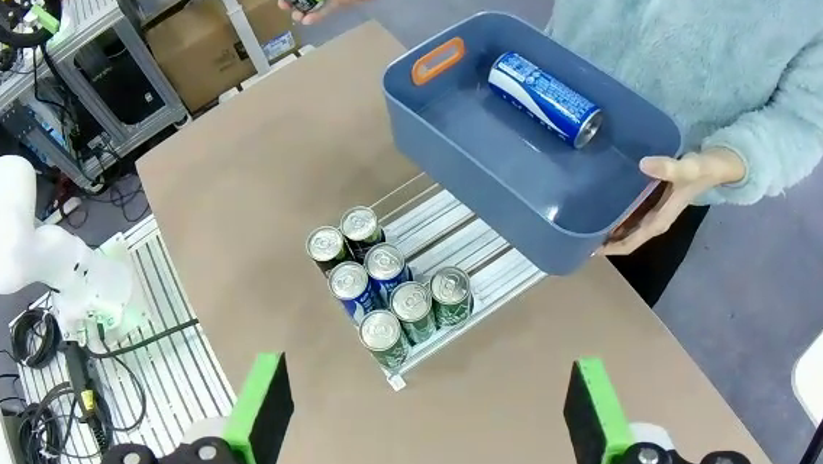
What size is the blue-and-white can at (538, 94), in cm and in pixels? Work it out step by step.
Real size ≈ 14.1 cm
Opposite edges: (494, 65), (596, 133)
Apparent size = √((596 − 494)² + (133 − 65)²) = 123 px
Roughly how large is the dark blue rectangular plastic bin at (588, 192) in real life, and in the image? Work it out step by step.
Real size ≈ 29.5 cm
Opposite edges: (426, 42), (628, 212)
Apparent size = √((628 − 426)² + (212 − 42)²) = 264 px
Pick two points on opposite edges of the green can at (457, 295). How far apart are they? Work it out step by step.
Real size ≈ 4.6 cm
Opposite edges: (433, 299), (471, 293)
Apparent size = √((471 − 433)² + (299 − 293)²) = 38 px
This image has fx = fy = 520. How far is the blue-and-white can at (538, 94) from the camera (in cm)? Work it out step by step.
Depth = focal length × real size / apparent size = 520 × 14.1 / 123 = 59.6 cm
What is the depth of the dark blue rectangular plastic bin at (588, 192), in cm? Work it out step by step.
Depth = focal length × real size / apparent size = 520 × 29.5 / 264 = 58.1 cm
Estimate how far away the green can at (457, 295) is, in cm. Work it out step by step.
Depth = focal length × real size / apparent size = 520 × 4.6 / 38 = 62.9 cm
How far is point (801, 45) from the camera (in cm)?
44.1
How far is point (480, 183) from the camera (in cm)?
50.4
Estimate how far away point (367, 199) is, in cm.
87.5
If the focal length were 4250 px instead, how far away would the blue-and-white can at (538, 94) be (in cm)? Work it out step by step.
Depth = focal length × real size / apparent size = 4250 × 14.1 / 123 = 487.2 cm
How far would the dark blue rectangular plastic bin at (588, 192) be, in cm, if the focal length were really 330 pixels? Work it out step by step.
Depth = focal length × real size / apparent size = 330 × 29.5 / 264 = 36.9 cm
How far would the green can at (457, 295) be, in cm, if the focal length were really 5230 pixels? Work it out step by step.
Depth = focal length × real size / apparent size = 5230 × 4.6 / 38 = 633.1 cm
